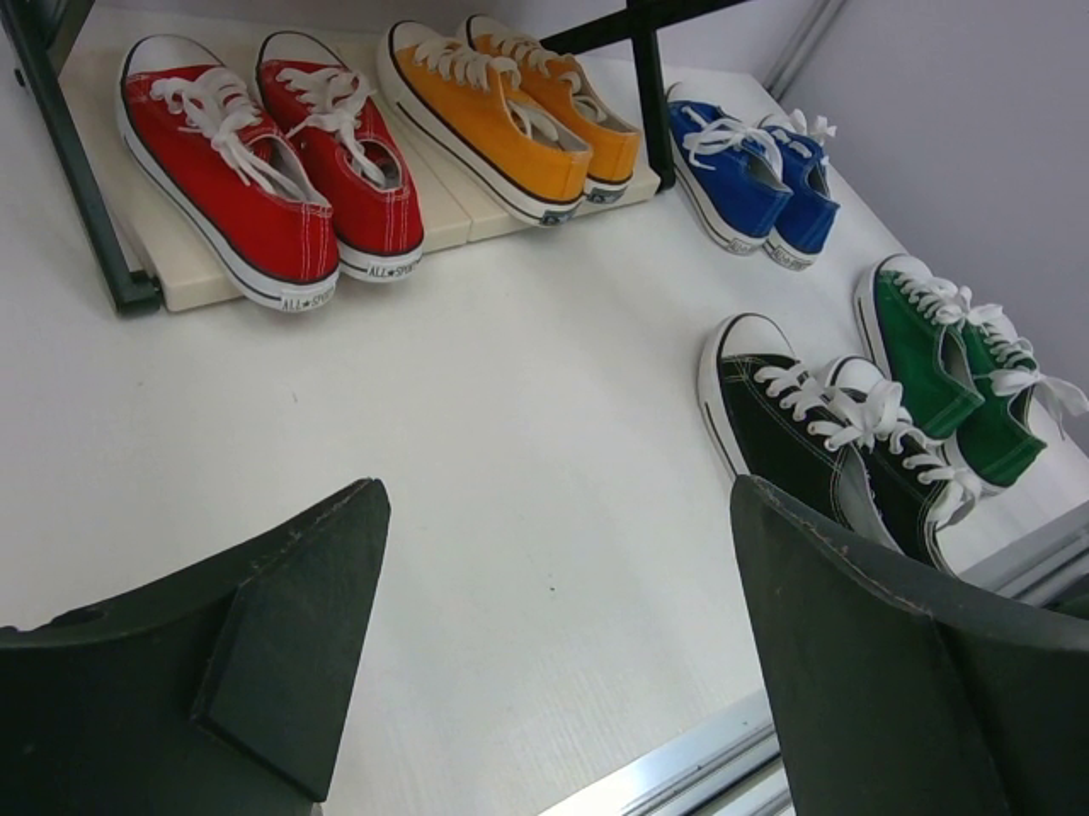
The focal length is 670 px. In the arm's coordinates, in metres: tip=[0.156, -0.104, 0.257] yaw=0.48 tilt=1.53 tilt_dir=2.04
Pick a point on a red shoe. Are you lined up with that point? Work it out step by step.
Red shoe: pixel (216, 153)
Spot straight below the gripper: (396, 727)
Error right in the picture ~ -0.170 m
Error up in the picture ~ 0.299 m
Picture right, in the arm's axes = (cos(yaw), sin(yaw)) = (cos(0.48), sin(0.48)) = (0.887, 0.462)
Picture up, in the arm's axes = (-sin(yaw), cos(yaw)) = (-0.462, 0.887)
Move = error right * picture right + error up * picture up = -0.170 * (0.887, 0.462) + 0.299 * (-0.462, 0.887) = (-0.289, 0.187) m
Goal = tip + move = (0.156, -0.104) + (-0.289, 0.187) = (-0.133, 0.083) m
Distance to move = sqrt((-0.289)**2 + 0.187**2) = 0.344 m
Lined up (within 0.02 m)? 0.344 >= 0.02, so no
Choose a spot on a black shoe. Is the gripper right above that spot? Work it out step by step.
Black shoe: pixel (924, 493)
Spot straight below the gripper: (396, 727)
Error right in the picture ~ 0.337 m
Error up in the picture ~ 0.166 m
Picture right, in the arm's axes = (cos(yaw), sin(yaw)) = (cos(0.48), sin(0.48)) = (0.887, 0.462)
Picture up, in the arm's axes = (-sin(yaw), cos(yaw)) = (-0.462, 0.887)
Move = error right * picture right + error up * picture up = 0.337 * (0.887, 0.462) + 0.166 * (-0.462, 0.887) = (0.222, 0.303) m
Goal = tip + move = (0.156, -0.104) + (0.222, 0.303) = (0.378, 0.199) m
Distance to move = sqrt(0.222**2 + 0.303**2) = 0.376 m
Lined up (within 0.02 m)? 0.376 >= 0.02, so no
